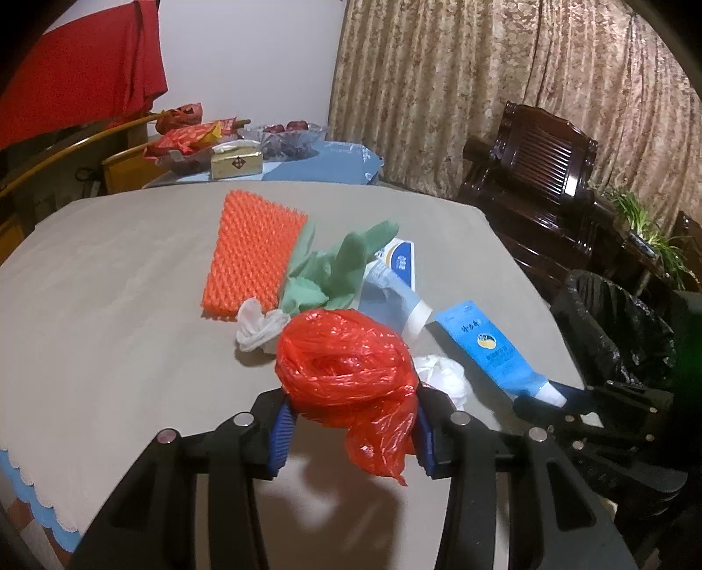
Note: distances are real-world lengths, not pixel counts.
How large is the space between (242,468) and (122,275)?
0.328 meters

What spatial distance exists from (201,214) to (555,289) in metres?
1.446

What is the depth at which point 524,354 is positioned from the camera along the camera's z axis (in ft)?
0.724

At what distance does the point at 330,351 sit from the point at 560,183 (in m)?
1.899

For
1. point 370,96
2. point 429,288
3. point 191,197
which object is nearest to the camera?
point 429,288

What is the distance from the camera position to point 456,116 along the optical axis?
1.599 m

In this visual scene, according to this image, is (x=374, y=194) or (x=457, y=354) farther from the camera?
(x=374, y=194)

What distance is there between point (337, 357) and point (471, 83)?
2.262m

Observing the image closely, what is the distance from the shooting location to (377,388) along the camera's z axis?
0.090m

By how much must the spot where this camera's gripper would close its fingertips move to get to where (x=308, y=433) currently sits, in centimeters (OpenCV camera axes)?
(-2.7, 5.2, 2.6)

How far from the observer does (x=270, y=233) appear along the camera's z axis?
0.268 metres

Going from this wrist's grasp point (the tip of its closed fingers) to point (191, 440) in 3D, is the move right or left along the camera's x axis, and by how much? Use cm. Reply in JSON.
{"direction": "left", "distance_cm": 5.2}

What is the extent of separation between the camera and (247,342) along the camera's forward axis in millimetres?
170

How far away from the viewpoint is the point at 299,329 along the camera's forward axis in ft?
0.347

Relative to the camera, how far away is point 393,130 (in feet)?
6.313

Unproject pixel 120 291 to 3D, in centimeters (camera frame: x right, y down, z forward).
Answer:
(-26.5, -0.8, 22.6)

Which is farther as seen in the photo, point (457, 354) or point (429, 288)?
point (429, 288)

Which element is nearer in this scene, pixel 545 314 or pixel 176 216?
pixel 545 314

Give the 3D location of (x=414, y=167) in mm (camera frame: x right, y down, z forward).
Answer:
(534, -1099, 2018)

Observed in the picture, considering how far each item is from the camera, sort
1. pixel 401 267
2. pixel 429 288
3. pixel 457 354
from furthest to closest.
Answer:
pixel 429 288 > pixel 401 267 > pixel 457 354

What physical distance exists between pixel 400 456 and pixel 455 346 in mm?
158

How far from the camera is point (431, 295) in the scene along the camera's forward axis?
27.2 cm

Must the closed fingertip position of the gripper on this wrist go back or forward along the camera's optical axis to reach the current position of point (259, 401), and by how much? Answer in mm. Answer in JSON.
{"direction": "back", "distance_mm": 42}

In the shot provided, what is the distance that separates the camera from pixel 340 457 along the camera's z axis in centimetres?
14.5

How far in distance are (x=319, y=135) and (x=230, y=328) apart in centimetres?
64.1

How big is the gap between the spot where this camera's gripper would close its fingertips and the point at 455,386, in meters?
0.065

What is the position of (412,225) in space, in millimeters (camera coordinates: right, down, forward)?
(94, -112, 394)
